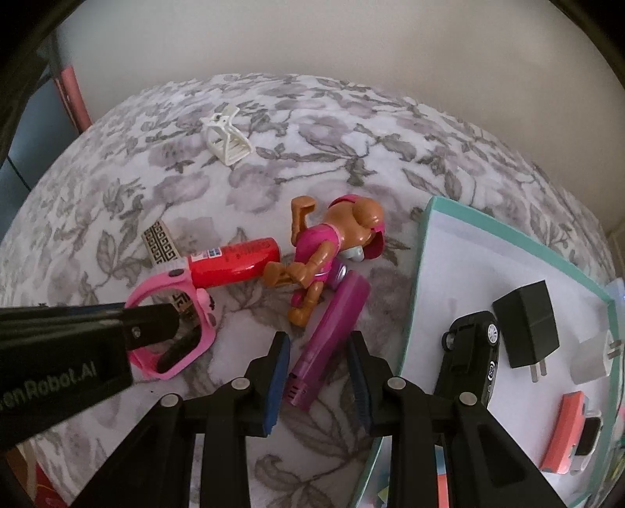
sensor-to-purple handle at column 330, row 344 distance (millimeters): 117
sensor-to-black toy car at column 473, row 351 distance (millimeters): 98
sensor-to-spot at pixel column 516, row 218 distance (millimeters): 173
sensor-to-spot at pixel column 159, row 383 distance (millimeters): 111
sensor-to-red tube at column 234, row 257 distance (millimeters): 121
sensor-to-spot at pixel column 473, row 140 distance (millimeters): 239
